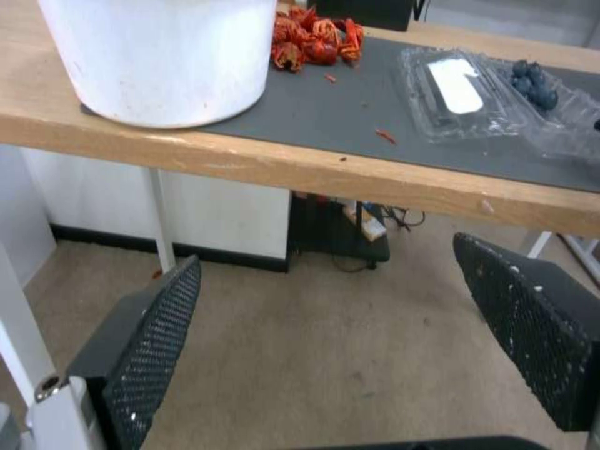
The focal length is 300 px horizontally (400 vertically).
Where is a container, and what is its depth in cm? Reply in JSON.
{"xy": [149, 63], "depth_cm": 21.9}
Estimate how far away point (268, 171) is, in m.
0.256
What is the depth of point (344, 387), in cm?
94.4
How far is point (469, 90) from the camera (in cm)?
32.6
